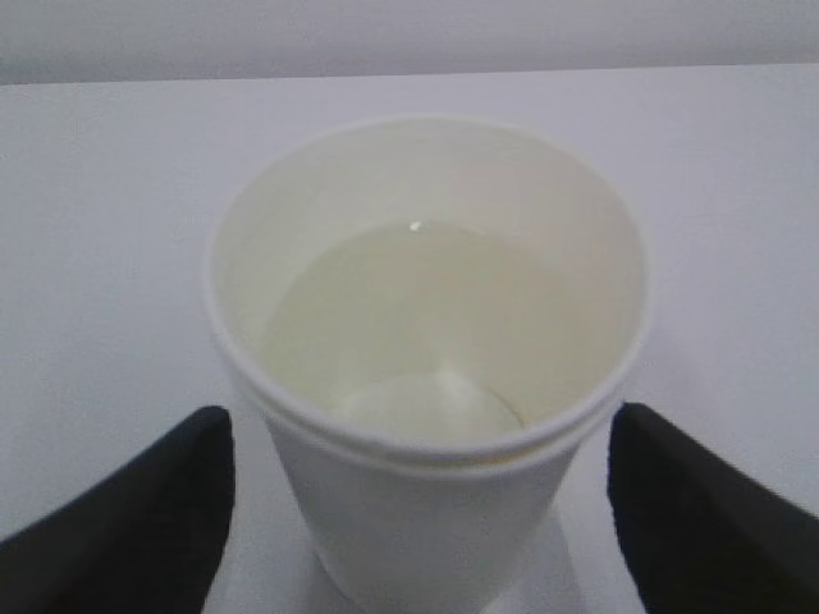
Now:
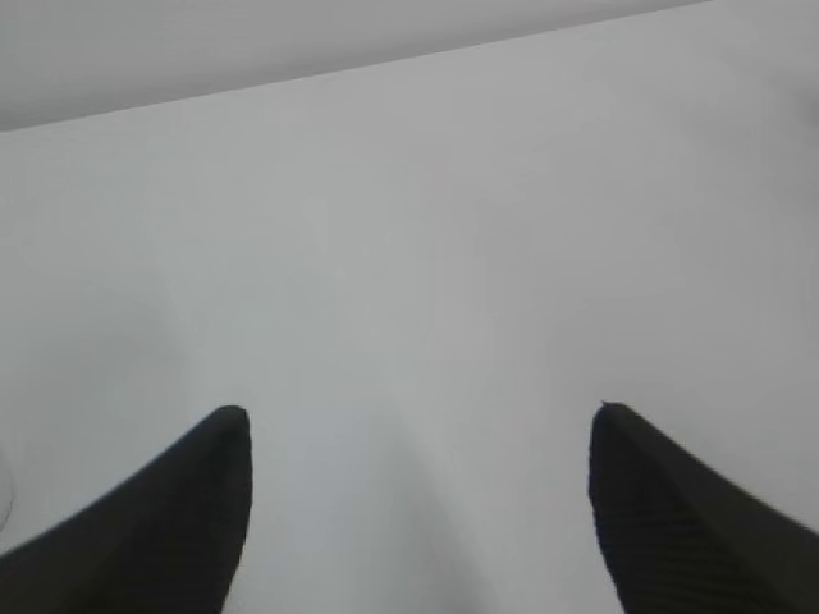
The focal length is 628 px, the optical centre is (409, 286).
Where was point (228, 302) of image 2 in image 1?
[737, 334]
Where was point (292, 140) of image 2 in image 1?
[759, 138]
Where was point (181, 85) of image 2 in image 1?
[602, 55]
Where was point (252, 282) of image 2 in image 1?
[763, 314]
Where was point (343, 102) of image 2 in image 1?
[813, 104]
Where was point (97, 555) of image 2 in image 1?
on the gripper
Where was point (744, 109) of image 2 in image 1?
out of view
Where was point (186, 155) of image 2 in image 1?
[629, 134]
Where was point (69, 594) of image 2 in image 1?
on the gripper
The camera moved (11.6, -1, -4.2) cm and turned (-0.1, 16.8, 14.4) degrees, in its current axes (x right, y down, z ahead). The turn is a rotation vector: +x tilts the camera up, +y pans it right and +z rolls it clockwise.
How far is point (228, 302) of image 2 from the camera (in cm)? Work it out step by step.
In image 1: (737, 334)
Lens distortion: small
Without the rotation = (737, 334) rotated by (0.1, -16.8, -14.4) degrees = (531, 275)
Shift in x = 531 - 228 = 303 px
Pixels from centre = 531 - 409 = 122 px
Depth = (focal length · move right - pixels from centre · move ahead) / shift = (628 · 11.6 - 122 · (-4.2)) / 303 = (7284.8 - (-512.4)) / 303 = 7797.2 / 303 = 25.7 cm
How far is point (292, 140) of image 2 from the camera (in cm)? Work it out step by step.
In image 1: (759, 138)
Lens distortion: small
Without the rotation = (759, 138) rotated by (0.1, -16.8, -14.4) degrees = (507, 99)
Shift in x = 507 - 292 = 215 px
Pixels from centre = 507 - 409 = 98 px
Depth = (focal length · move right - pixels from centre · move ahead) / shift = (628 · 11.6 - 98 · (-4.2)) / 215 = (7284.8 - (-411.6)) / 215 = 7696.4 / 215 = 35.8 cm
